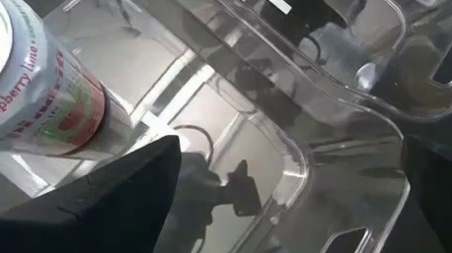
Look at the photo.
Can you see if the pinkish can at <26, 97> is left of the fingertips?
Yes
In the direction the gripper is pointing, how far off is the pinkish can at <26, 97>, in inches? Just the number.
0.6
